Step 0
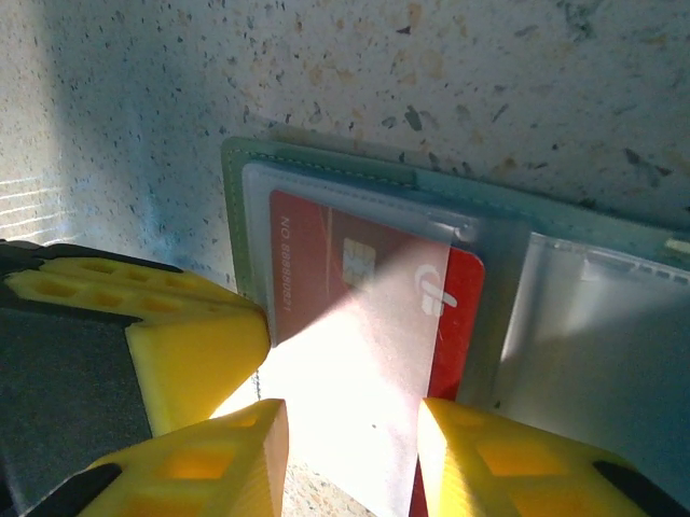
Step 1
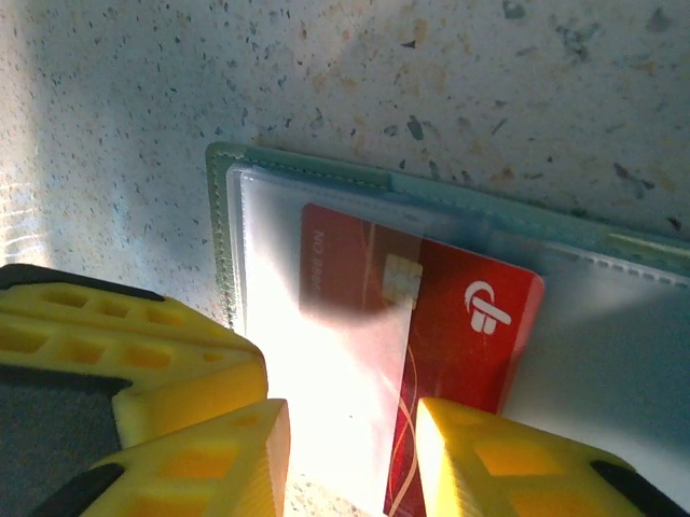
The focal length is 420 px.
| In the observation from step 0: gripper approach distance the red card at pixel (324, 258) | 2 centimeters |
